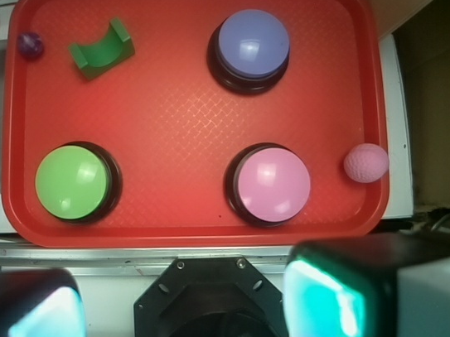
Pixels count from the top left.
width of the green button (inches)? A rough figure will do. Say it as you would aloud. -> three inches
farther from camera: the green button or the red tray? -> the red tray
